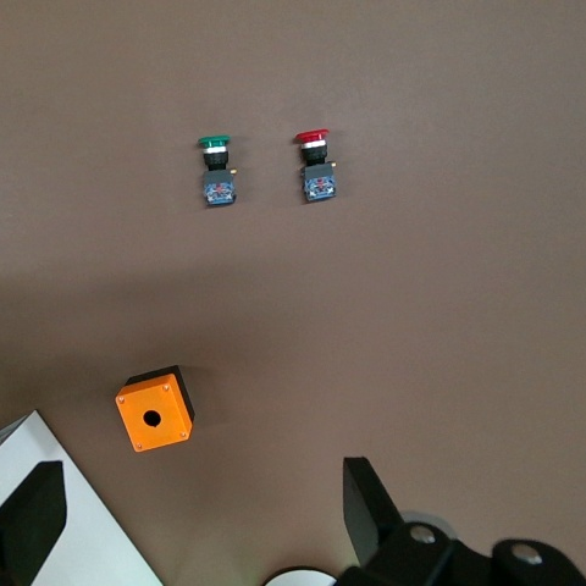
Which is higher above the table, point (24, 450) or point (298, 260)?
Point (24, 450) is higher.
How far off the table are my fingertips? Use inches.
The drop is 17.5 inches.
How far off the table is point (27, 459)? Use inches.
Its height is 3.2 inches.
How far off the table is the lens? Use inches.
The camera is at 23.2 inches.
